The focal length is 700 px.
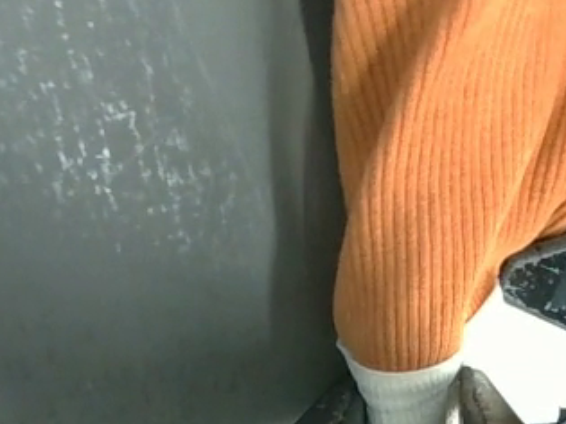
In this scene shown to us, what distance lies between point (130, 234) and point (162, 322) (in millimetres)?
16

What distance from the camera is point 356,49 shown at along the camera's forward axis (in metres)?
0.116

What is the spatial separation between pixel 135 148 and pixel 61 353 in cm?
3.2

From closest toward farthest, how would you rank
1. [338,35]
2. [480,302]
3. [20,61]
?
[20,61] → [338,35] → [480,302]

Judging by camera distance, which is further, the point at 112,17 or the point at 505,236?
the point at 505,236

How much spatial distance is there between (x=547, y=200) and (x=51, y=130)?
0.087 m

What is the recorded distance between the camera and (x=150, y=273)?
113mm

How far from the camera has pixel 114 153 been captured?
0.105 m

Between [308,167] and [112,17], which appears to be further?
[308,167]

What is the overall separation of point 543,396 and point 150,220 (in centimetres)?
12.2

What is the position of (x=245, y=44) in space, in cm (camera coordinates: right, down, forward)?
(-0.5, -2.5, 11.3)

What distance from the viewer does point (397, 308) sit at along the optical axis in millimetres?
122

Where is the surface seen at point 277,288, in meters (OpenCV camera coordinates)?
(-0.001, 0.014, 0.129)

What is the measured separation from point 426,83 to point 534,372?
0.095m

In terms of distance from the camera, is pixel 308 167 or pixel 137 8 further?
pixel 308 167

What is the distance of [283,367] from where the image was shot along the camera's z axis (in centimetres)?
13.4

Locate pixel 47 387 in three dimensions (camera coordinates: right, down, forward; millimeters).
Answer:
(-34, 26, 107)

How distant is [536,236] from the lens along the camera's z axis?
138 millimetres

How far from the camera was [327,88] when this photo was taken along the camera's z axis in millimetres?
125

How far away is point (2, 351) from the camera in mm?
102

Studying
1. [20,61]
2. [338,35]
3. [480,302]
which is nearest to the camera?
[20,61]

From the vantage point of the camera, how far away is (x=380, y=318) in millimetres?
124

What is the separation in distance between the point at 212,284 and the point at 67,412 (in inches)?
1.17
